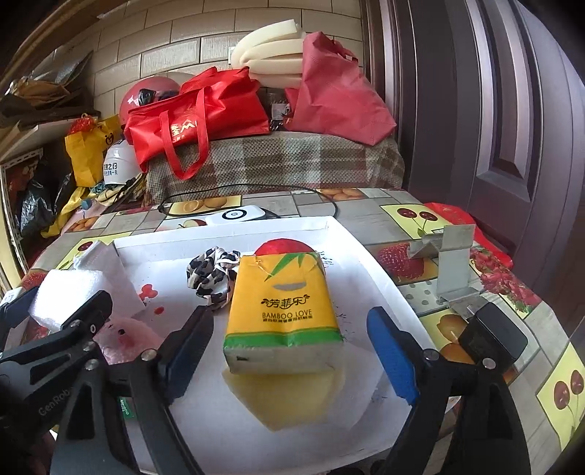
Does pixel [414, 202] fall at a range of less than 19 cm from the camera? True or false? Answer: False.
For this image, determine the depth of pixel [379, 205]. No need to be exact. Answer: 41 cm.
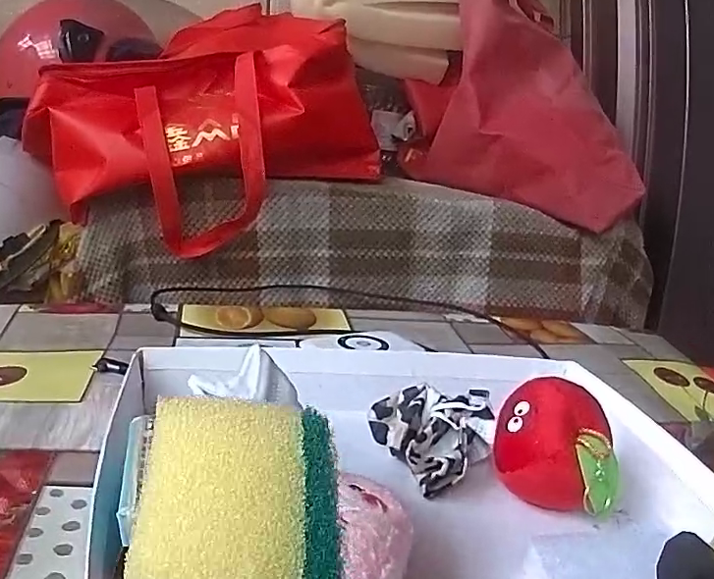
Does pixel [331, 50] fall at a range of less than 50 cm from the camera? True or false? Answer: False.
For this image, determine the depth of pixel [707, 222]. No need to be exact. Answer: 76 cm.
